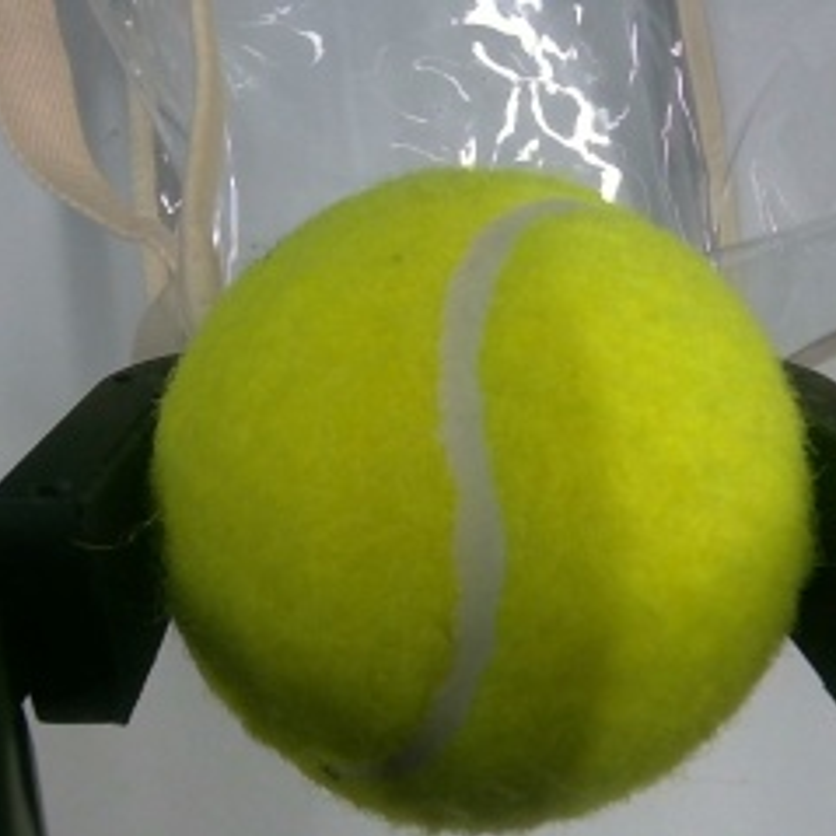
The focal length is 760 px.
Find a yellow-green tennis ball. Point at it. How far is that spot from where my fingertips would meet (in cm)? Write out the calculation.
Where the fingertips would meet: pixel (461, 463), depth ≈ 11.2 cm
Yellow-green tennis ball: pixel (480, 473), depth ≈ 6.2 cm
Ahead = object depth − fingertip depth = 6.2 − 11.2 = -5.0 cm
Right of the fingertips ≈ -0.2 cm
Down from the fingertips ≈ -0.2 cm
Distance = √(ahead² + right² + down²) = √((-5.0)² + (-0.2)² + (-0.2)²) = 5.0 cm
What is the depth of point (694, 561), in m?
0.064
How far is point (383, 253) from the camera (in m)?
0.073
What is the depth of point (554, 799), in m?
0.066
